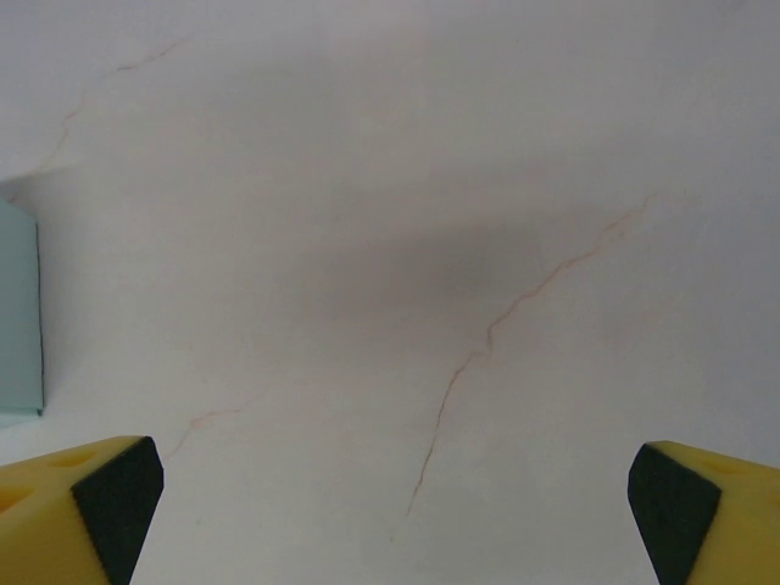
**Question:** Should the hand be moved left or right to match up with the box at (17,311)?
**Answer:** Left.

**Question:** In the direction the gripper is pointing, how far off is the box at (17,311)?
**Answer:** 12 centimetres.

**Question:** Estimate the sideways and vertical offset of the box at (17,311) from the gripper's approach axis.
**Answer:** 18 centimetres left; 4 centimetres down.

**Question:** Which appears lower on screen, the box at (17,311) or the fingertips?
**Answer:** The fingertips.

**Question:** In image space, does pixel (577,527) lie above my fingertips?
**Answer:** No.

